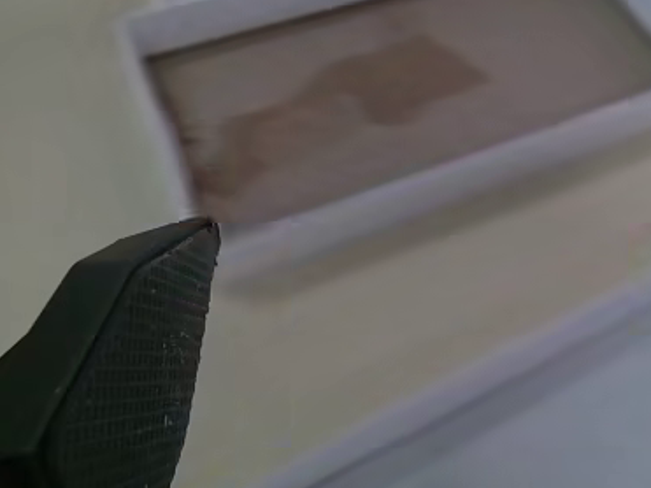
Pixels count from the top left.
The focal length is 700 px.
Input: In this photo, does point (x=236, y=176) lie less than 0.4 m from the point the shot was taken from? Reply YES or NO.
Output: YES
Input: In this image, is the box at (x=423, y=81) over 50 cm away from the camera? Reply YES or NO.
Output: NO
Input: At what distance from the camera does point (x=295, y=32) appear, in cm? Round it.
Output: 25
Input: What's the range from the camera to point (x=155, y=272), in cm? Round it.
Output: 8
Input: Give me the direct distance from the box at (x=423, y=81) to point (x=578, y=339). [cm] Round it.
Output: 10
